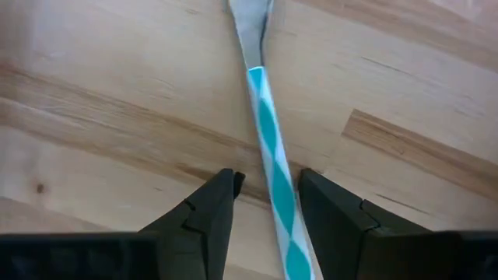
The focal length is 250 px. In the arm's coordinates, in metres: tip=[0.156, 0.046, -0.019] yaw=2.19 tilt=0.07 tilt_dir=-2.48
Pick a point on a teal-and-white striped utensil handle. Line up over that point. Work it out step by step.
Teal-and-white striped utensil handle: pixel (268, 140)
Where the gripper would land: (271, 183)
Offset right in the image ~ -0.002 m
Offset up in the image ~ 0.021 m
Image right, in the arm's axes = (cos(yaw), sin(yaw)) = (cos(2.19), sin(2.19)) = (-0.580, 0.814)
Image up, in the arm's axes = (-sin(yaw), cos(yaw)) = (-0.814, -0.580)
Move = offset right * image right + offset up * image up = -0.002 * (-0.580, 0.814) + 0.021 * (-0.814, -0.580) = (-0.016, -0.014) m
Goal = tip + move = (0.156, 0.046) + (-0.016, -0.014) = (0.140, 0.032) m
Distance to move = sqrt((-0.016)**2 + (-0.014)**2) = 0.021 m
Lined up before moving (within 0.02 m)? 0.021 >= 0.02, so no
